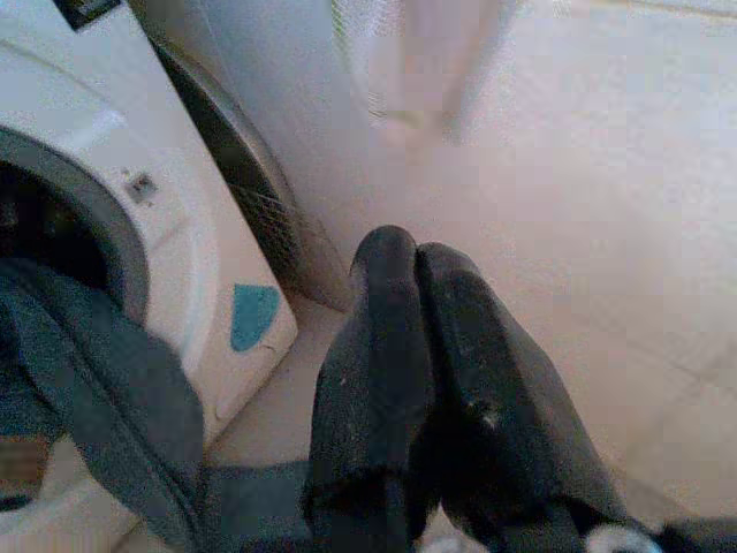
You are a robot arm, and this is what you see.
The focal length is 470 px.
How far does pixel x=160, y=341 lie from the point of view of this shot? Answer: Measured from the camera, pixel x=160, y=341 is 52.4 cm away.
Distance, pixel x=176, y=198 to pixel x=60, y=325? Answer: Going straight from pixel x=176, y=198 to pixel x=60, y=325 covers 16.3 cm.
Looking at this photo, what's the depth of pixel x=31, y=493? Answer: Pixel x=31, y=493 has a depth from the camera of 40.8 cm.
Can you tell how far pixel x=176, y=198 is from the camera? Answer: In this image, the depth of pixel x=176, y=198 is roughly 46.1 cm.
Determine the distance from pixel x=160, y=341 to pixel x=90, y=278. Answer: The distance of pixel x=160, y=341 from pixel x=90, y=278 is about 9.9 cm.
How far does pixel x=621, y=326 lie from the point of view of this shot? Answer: The range from the camera to pixel x=621, y=326 is 41.6 cm.
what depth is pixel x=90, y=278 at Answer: Pixel x=90, y=278 appears at a camera distance of 48.6 cm.
